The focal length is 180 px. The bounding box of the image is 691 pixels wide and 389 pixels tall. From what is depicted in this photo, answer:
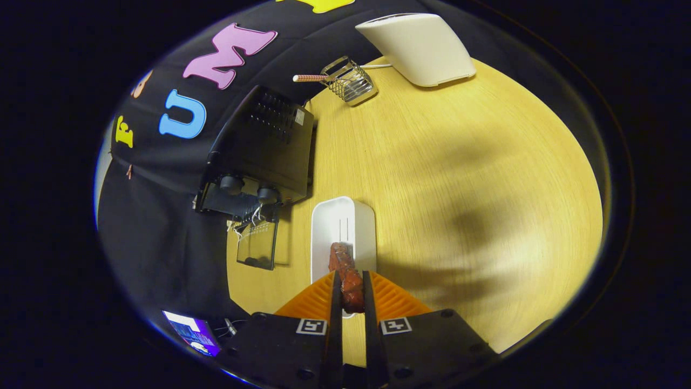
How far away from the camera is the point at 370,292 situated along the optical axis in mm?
102

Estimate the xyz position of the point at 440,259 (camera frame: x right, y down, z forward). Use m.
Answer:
(0.090, 0.067, 0.154)

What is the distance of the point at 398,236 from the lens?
19.3 centimetres

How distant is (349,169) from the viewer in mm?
280

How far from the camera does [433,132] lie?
19.8 centimetres

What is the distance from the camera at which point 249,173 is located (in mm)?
224

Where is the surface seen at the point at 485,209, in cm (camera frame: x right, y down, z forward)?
(13.3, 0.9, 13.8)

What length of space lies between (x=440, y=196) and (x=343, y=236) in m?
0.14

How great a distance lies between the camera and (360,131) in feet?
0.96

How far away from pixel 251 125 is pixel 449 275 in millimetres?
363

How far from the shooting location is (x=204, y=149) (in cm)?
66.2

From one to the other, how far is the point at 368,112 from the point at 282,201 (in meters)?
0.25

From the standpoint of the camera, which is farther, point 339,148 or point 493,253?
point 339,148

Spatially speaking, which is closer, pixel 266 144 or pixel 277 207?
pixel 266 144

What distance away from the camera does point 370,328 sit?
0.06m

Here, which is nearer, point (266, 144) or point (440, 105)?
point (440, 105)

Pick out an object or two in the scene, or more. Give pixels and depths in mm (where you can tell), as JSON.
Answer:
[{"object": "small lit screen", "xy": [191, 332]}, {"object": "pale wooden table", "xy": [459, 178], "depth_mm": 164}, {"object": "white rounded appliance", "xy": [419, 45]}, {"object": "long white tray", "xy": [344, 221], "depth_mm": 239}, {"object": "black toaster oven", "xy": [264, 146], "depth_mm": 253}, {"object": "small wire basket", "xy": [350, 82]}]

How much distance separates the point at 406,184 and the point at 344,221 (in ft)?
0.33
